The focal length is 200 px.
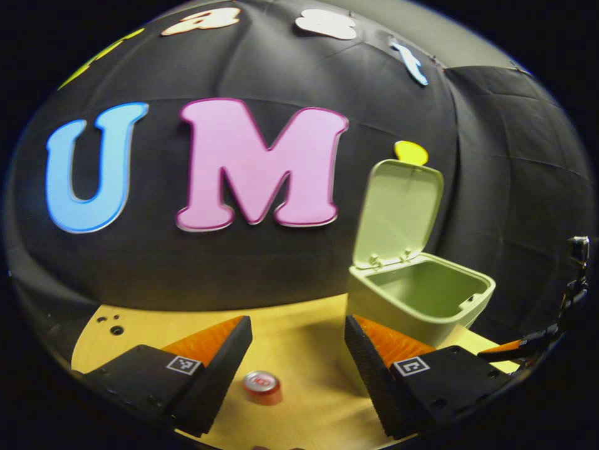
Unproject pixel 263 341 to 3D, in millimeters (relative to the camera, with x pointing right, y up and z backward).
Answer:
(-90, -333, -420)

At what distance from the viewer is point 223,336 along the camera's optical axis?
10.7 centimetres

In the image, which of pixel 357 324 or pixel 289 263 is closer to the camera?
pixel 357 324

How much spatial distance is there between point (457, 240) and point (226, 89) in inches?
38.15

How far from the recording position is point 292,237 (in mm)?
475

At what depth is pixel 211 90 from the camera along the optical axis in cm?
29.9

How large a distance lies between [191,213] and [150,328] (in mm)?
413

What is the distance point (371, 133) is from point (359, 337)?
1.686 ft

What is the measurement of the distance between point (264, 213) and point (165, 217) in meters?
0.219

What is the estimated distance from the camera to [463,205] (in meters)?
0.613

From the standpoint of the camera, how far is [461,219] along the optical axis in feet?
2.065

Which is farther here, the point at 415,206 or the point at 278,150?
the point at 278,150

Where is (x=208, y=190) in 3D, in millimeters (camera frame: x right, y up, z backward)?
(-185, 80, -371)

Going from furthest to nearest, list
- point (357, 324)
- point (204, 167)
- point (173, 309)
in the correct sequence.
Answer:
point (173, 309) → point (204, 167) → point (357, 324)

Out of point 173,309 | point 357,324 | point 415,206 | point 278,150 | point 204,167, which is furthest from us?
point 173,309

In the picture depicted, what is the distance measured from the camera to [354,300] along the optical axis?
0.897 ft

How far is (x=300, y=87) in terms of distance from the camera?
359 millimetres

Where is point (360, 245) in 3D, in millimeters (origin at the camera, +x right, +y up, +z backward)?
(95, -36, -297)

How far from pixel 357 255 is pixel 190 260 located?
1.186 feet

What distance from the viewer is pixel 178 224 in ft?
1.212

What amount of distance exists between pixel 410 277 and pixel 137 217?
0.593m

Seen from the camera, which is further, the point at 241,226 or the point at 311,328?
the point at 311,328

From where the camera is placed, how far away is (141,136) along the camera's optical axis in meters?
0.276
